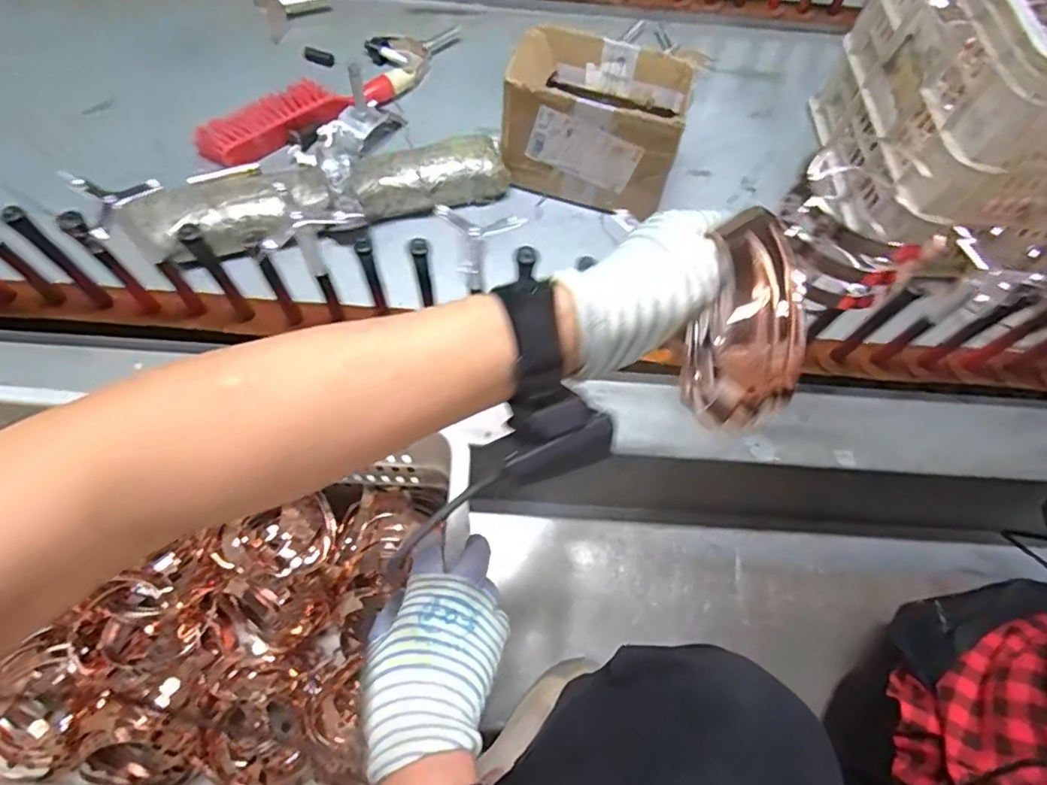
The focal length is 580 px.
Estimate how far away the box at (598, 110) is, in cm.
72.0
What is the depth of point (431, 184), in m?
0.696
